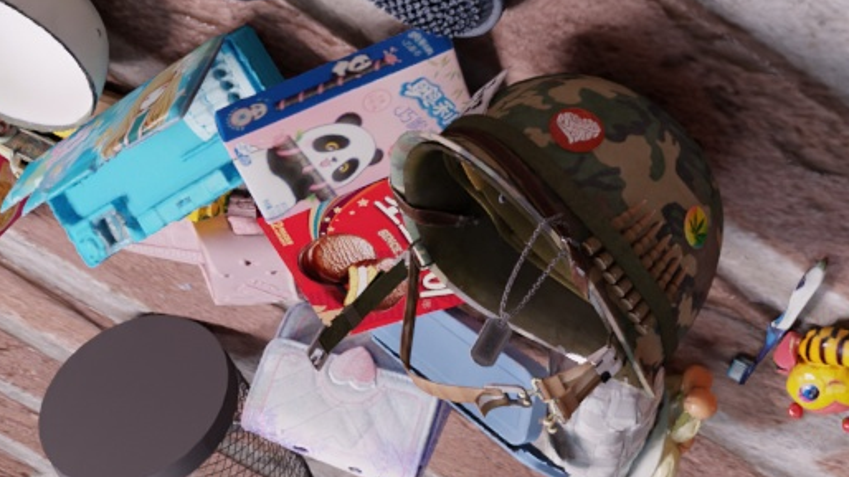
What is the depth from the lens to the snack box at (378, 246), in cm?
107.7
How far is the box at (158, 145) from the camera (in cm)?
103.5
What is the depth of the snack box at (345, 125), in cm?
95.4
